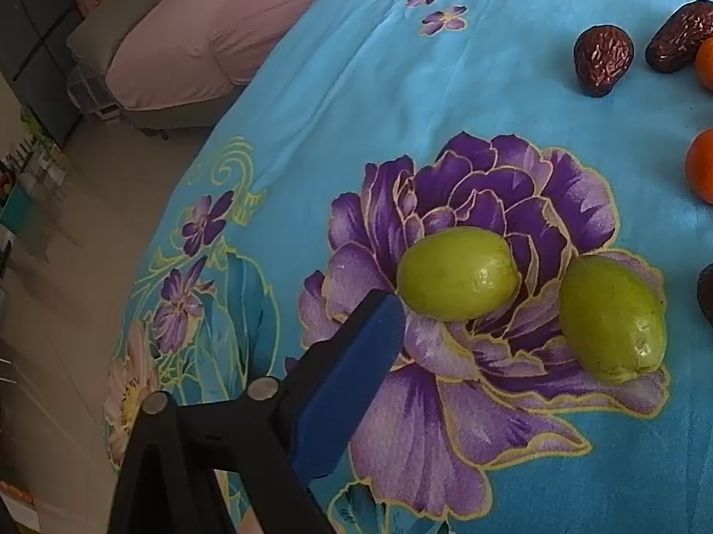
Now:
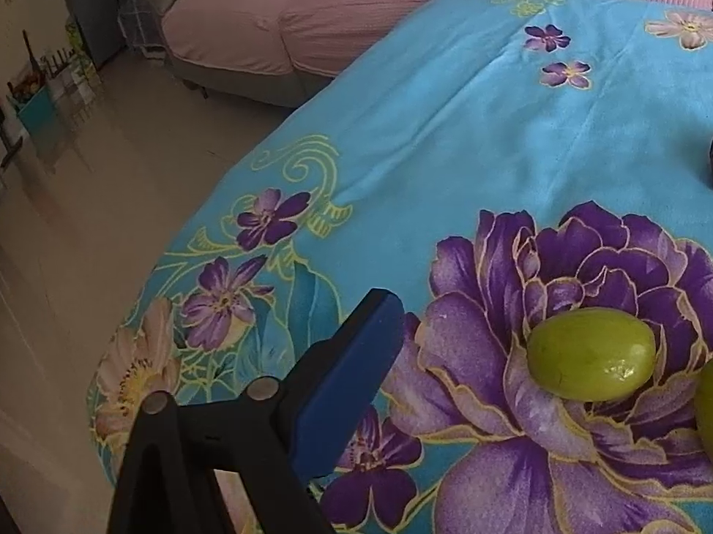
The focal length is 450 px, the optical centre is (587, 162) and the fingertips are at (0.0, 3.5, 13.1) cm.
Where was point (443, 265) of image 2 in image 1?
[338, 221]
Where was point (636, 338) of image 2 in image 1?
[484, 249]
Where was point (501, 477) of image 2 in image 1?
[398, 405]
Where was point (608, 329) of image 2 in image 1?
[457, 245]
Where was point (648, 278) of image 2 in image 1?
[515, 192]
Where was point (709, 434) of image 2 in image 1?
[572, 338]
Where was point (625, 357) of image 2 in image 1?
[477, 269]
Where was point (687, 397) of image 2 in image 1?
[559, 304]
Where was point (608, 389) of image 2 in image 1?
[471, 304]
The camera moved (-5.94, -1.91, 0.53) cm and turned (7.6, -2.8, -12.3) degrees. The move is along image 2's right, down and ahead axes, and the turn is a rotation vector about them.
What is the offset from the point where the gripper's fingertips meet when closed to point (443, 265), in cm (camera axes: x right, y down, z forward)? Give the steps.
In image 1: (338, 221)
Lens distortion: too large to triangulate
Estimated depth: about 21.3 cm
Right of the camera: about -7.2 cm
Down from the camera: about 5.2 cm
Offset = (right, down, depth) - fingertips = (-7.2, 5.2, 21.3) - (0.0, 3.5, 13.1) = (-7.2, 1.7, 8.2) cm
Between the fingers? no
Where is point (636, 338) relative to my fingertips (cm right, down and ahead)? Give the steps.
In image 1: (484, 249)
Lens distortion: small
Corrected for the turn = (484, 249) rotated by (-7.6, 2.8, 12.3) degrees = (481, 289)
Disparity in x = 481 - 636 = -155 px
Pixels from centre = 481 - 587 = -106 px
Depth = (focal length * move right - pixels from centre * move ahead) / disparity = (450 * (-5.94) - (-106) * 0.53) / (-155) = (-2673 - (-56.18)) / (-155) = -2616.82 / (-155) = 16.9 cm
Right of the camera: about 1.9 cm
Down from the camera: about 7.0 cm
Offset = (right, down, depth) - fingertips = (1.9, 7.0, 16.9) - (0.0, 3.5, 13.1) = (1.9, 3.5, 3.8) cm
Between the fingers? no
